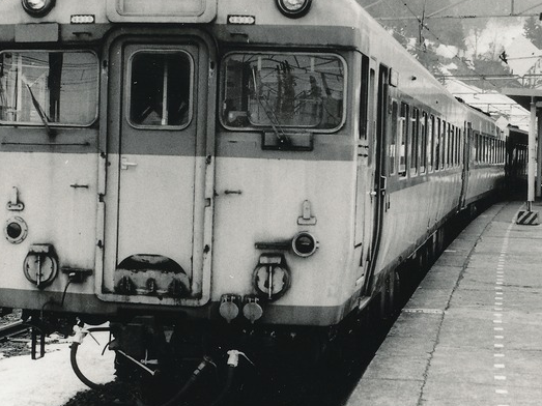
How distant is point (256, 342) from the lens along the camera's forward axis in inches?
261

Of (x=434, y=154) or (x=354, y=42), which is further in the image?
(x=434, y=154)

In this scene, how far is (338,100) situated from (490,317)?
457 centimetres

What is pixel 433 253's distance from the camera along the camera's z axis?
53.2 ft

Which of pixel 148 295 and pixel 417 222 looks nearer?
pixel 148 295

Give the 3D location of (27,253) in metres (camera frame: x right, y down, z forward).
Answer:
(-1.65, 0.34, 6.73)

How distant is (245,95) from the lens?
6575mm

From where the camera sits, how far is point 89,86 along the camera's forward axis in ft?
22.0

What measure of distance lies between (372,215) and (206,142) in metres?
1.73

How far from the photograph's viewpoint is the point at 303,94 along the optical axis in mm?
6564

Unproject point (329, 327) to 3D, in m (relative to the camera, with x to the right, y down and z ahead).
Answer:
(0.39, 0.85, 6.72)

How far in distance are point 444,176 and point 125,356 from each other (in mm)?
8792

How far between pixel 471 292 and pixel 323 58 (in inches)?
248

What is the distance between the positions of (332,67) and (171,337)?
2.09 meters

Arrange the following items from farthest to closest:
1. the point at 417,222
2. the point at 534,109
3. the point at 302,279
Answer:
1. the point at 534,109
2. the point at 417,222
3. the point at 302,279

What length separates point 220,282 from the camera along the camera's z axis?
649 cm

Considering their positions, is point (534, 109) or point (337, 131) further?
point (534, 109)

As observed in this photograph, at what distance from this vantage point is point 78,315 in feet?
22.2

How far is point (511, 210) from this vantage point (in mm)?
30123

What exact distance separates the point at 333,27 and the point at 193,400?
324 cm

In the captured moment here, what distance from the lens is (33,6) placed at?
6775mm

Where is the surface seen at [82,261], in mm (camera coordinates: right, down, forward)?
(-1260, 391, 6638)

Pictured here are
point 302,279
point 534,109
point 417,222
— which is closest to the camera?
point 302,279
